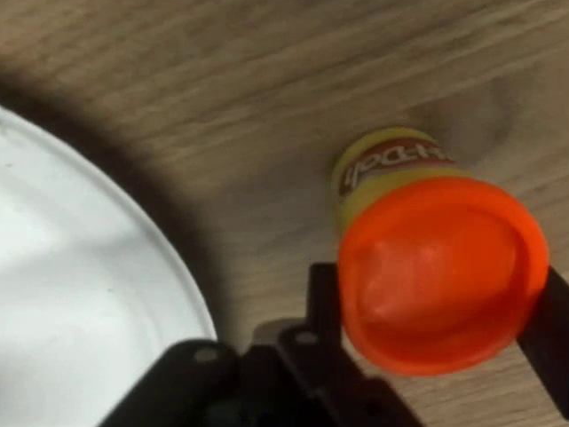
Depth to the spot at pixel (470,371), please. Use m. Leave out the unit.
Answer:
0.239
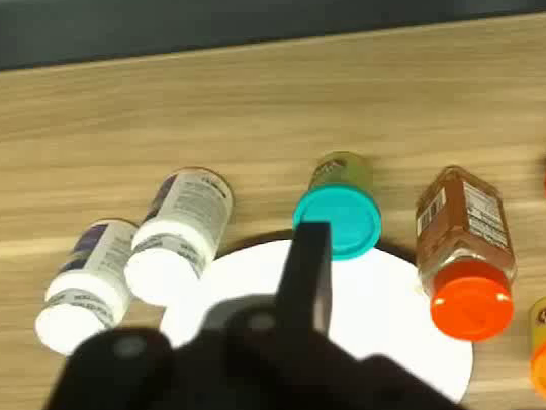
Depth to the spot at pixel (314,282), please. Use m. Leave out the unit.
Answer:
0.131
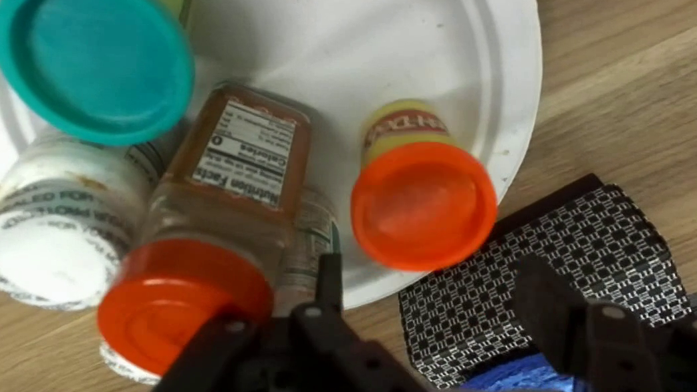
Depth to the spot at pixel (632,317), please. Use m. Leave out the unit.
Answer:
0.121
